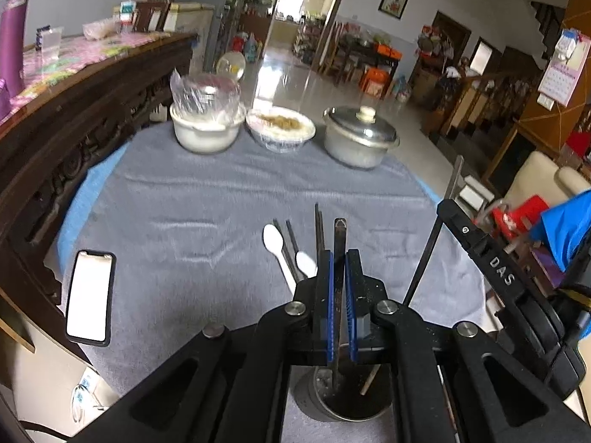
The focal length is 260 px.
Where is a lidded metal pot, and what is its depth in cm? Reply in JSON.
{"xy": [360, 140], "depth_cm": 61.2}
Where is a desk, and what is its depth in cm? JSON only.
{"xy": [186, 205], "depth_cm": 39.9}
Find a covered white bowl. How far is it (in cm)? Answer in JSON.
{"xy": [206, 131], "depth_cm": 46.8}
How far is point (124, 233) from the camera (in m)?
0.303
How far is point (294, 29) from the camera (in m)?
4.237
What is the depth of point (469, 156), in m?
2.709
